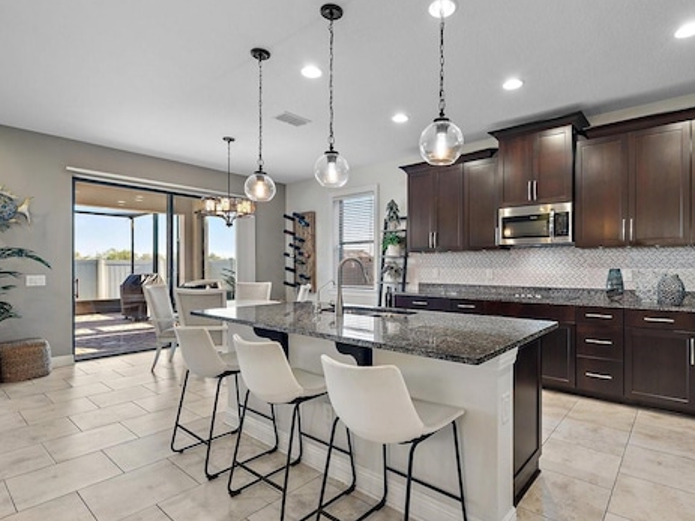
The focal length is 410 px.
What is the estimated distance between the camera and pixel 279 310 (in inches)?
121

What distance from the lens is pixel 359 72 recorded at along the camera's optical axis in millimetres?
3396

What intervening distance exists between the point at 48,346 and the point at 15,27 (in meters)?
3.48

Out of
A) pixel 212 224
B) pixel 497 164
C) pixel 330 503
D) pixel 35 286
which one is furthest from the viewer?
pixel 212 224

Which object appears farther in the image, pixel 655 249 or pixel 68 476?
pixel 655 249

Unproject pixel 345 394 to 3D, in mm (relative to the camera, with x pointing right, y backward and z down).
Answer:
(3, -1553, 514)

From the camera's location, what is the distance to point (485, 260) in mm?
4880

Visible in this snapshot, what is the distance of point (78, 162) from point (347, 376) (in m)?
5.52

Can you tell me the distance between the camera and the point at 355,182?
21.4 ft

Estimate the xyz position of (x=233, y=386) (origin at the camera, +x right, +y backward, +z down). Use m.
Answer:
(-0.85, -3.20, 0.97)

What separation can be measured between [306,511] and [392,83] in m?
3.23

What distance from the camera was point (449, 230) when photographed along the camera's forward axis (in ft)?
16.0

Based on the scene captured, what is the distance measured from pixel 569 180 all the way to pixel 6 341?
20.6 ft

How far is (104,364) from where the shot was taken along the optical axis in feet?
18.0

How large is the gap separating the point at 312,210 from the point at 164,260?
8.04 ft

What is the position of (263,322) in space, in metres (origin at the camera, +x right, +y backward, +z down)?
(-0.48, -2.46, 0.37)

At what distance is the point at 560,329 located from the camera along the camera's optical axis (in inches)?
143

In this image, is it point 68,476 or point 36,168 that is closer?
point 68,476

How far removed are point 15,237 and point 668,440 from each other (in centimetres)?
668

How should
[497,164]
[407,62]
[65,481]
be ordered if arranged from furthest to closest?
1. [497,164]
2. [407,62]
3. [65,481]

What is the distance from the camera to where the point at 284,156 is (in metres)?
6.02

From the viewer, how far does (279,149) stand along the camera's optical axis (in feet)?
18.6

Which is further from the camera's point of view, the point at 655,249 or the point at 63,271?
the point at 63,271
